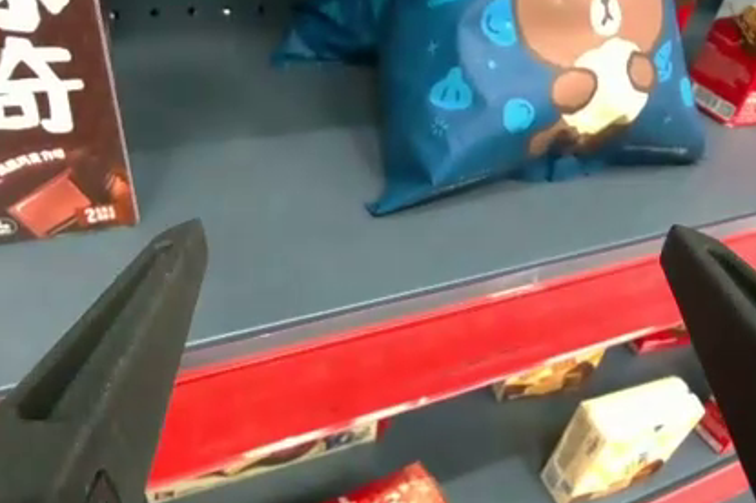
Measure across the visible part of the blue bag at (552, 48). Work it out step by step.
Real span ≈ 15.5 cm
Opposite edges: (381, 78), (676, 28)
Span in the image = √((676 − 381)² + (78 − 28)²) = 299 px
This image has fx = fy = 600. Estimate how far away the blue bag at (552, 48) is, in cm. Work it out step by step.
Depth = focal length × real span ÷ span in the image = 600 × 15.5 ÷ 299 = 31.1 cm
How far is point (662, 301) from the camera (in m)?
0.295
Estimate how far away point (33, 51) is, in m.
0.201
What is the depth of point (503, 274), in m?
0.269
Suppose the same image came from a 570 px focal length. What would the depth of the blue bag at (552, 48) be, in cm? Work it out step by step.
Depth = focal length × real span ÷ span in the image = 570 × 15.5 ÷ 299 = 29.5 cm
